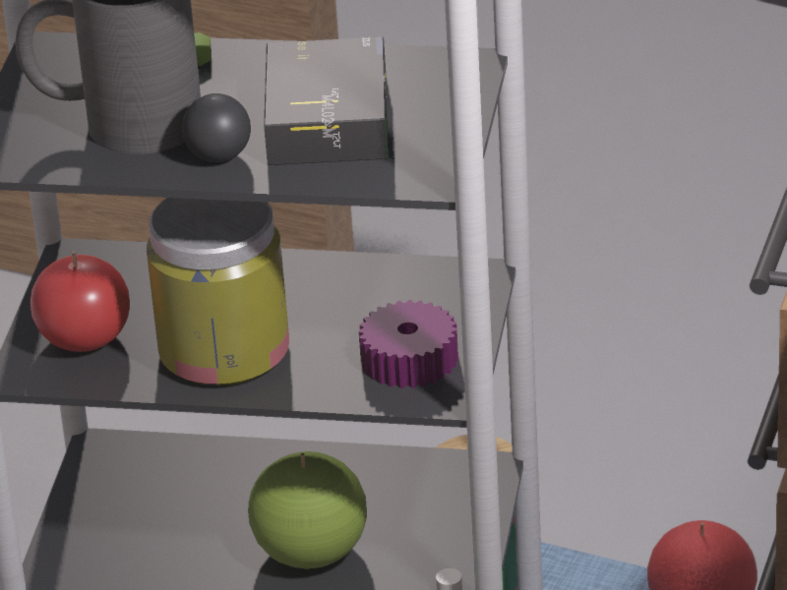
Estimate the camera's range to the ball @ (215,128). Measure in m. about 1.86m
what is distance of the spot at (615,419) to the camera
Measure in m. about 3.88m
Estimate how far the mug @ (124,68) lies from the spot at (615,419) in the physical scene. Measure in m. about 2.08m
